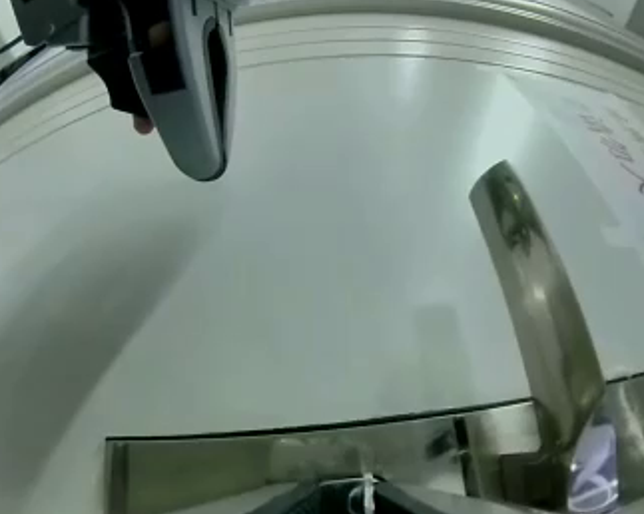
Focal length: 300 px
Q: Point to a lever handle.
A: (547, 341)
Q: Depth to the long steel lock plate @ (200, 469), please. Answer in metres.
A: approximately 0.111m
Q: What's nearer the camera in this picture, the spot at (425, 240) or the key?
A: not visible
